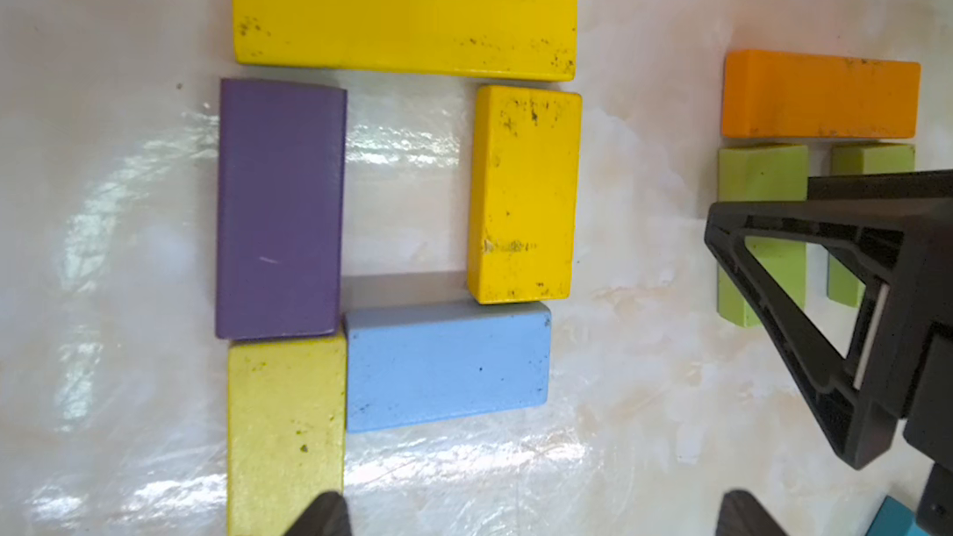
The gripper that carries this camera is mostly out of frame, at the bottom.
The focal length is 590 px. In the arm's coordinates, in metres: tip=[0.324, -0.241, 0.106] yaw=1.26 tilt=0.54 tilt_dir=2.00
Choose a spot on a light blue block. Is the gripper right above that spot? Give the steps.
Light blue block: pixel (458, 358)
Spot straight below the gripper: (429, 348)
Gap right in the image ≈ 0.009 m
Gap up in the image ≈ -0.005 m
Image right, in the arm's axes = (cos(yaw), sin(yaw)) = (cos(1.26), sin(1.26)) = (0.306, 0.952)
Image up, in the arm's axes = (-sin(yaw), cos(yaw)) = (-0.952, 0.306)
Move = gap right · image right + gap up · image up = 0.009 · (0.306, 0.952) + (-0.005) · (-0.952, 0.306) = (0.008, 0.007) m
New position = tip + move = (0.324, -0.241) + (0.008, 0.007) = (0.332, -0.234) m
Length of the move = √(0.008² + 0.007²) = 0.011 m
Lined up (within 0.02 m)? 0.011 < 0.02, so yes
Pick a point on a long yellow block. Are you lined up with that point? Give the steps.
Long yellow block: pixel (335, 3)
Spot straight below the gripper: (429, 348)
Gap right in the image ≈ -0.021 m
Gap up in the image ≈ 0.087 m
Image right, in the arm's axes = (cos(yaw), sin(yaw)) = (cos(1.26), sin(1.26)) = (0.306, 0.952)
Image up, in the arm's axes = (-sin(yaw), cos(yaw)) = (-0.952, 0.306)
Move = gap right · image right + gap up · image up = -0.021 · (0.306, 0.952) + 0.087 · (-0.952, 0.306) = (-0.089, 0.007) m
New position = tip + move = (0.324, -0.241) + (-0.089, 0.007) = (0.235, -0.234) m
Length of the move = √((-0.089)² + 0.007²) = 0.089 m
Lined up (within 0.02 m)? 0.089 ≥ 0.02, so no
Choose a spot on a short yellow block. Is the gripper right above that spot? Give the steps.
Short yellow block: pixel (523, 204)
Spot straight below the gripper: (429, 348)
Gap right in the image ≈ 0.029 m
Gap up in the image ≈ 0.037 m
Image right, in the arm's axes = (cos(yaw), sin(yaw)) = (cos(1.26), sin(1.26)) = (0.306, 0.952)
Image up, in the arm's axes = (-sin(yaw), cos(yaw)) = (-0.952, 0.306)
Move = gap right · image right + gap up · image up = 0.029 · (0.306, 0.952) + 0.037 · (-0.952, 0.306) = (-0.026, 0.039) m
New position = tip + move = (0.324, -0.241) + (-0.026, 0.039) = (0.298, -0.202) m
Length of the move = √((-0.026)² + 0.039²) = 0.047 m
Lined up (within 0.02 m)? 0.047 ≥ 0.02, so no
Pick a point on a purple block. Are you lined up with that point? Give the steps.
Purple block: pixel (283, 120)
Spot straight below the gripper: (429, 348)
Gap right in the image ≈ -0.034 m
Gap up in the image ≈ 0.060 m
Image right, in the arm's axes = (cos(yaw), sin(yaw)) = (cos(1.26), sin(1.26)) = (0.306, 0.952)
Image up, in the arm's axes = (-sin(yaw), cos(yaw)) = (-0.952, 0.306)
Move = gap right · image right + gap up · image up = -0.034 · (0.306, 0.952) + 0.060 · (-0.952, 0.306) = (-0.068, -0.014) m
New position = tip + move = (0.324, -0.241) + (-0.068, -0.014) = (0.256, -0.255) m
Length of the move = √((-0.068)² + (-0.014)²) = 0.069 m
Lined up (within 0.02 m)? 0.069 ≥ 0.02, so no
